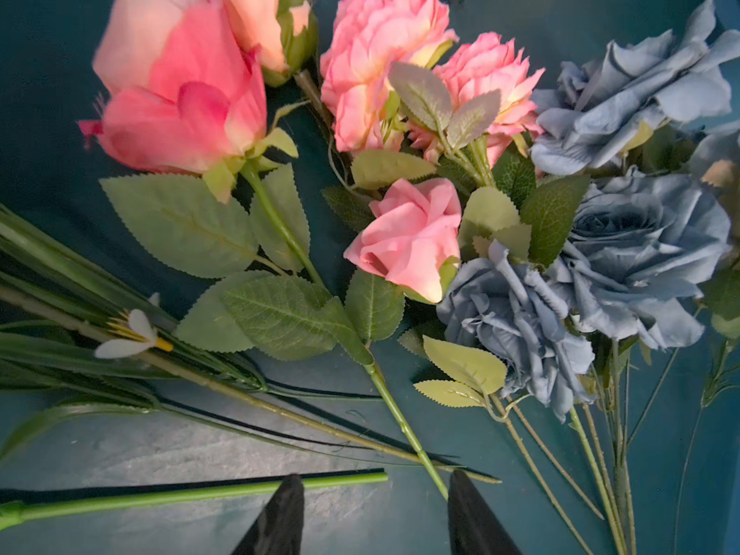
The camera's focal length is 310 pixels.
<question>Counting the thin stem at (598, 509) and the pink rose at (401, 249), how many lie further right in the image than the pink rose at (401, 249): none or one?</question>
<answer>one</answer>
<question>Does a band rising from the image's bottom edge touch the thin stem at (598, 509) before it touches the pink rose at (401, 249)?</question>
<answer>yes</answer>
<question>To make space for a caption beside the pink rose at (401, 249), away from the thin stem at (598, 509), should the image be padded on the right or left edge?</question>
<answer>left</answer>
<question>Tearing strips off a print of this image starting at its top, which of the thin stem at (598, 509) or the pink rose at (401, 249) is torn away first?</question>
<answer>the pink rose</answer>
